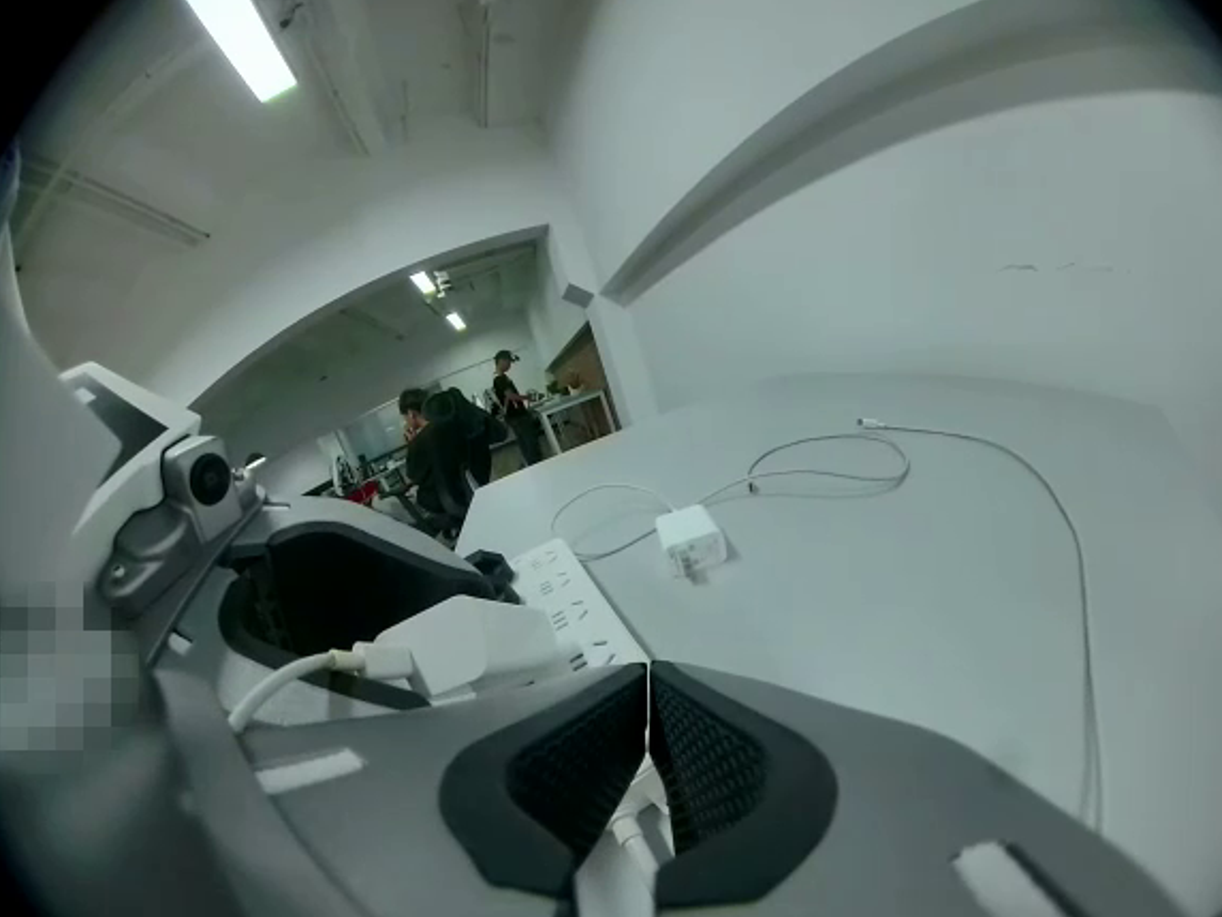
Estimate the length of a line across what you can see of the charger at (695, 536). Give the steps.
True span ~ 4.4 cm
Opposite edges: (663, 550), (718, 528)
Apparent span = sqrt((718 - 663)**2 + (550 - 528)**2) = 59 px
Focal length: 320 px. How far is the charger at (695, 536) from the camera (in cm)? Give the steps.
Distance = focal length * true span / apparent span = 320 * 4.4 / 59 = 23.9 cm
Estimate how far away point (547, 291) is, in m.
3.660
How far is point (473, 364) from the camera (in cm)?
464.6
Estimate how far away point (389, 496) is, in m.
1.662
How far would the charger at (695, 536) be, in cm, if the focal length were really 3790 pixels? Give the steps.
Distance = focal length * true span / apparent span = 3790 * 4.4 / 59 = 282.6 cm
